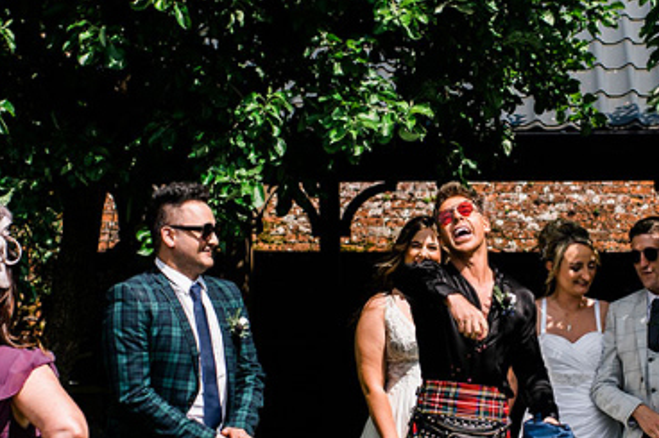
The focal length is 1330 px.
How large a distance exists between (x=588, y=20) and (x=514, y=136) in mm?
1779

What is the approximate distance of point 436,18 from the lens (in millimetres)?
5590

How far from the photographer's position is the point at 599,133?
26.2 feet

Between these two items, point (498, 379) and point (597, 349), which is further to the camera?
point (597, 349)

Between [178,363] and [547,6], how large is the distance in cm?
227

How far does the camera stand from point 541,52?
5.71 meters

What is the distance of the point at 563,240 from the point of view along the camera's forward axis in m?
5.62

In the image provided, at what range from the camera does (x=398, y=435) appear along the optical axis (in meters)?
5.59

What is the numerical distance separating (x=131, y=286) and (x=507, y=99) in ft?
6.87

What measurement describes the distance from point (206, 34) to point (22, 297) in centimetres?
382

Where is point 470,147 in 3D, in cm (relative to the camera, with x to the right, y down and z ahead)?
(72, -37, 679)

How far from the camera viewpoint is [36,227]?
17.4 ft

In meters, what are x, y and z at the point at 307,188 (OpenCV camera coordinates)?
(-0.09, -0.13, 5.79)

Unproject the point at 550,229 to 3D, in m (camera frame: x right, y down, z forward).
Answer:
(0.95, 0.05, 5.66)

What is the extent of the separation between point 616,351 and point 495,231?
12677mm

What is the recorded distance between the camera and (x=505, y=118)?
7482 millimetres

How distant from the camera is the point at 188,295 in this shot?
15.6 ft

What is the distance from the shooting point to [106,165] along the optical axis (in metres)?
5.27

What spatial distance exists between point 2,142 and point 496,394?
211cm
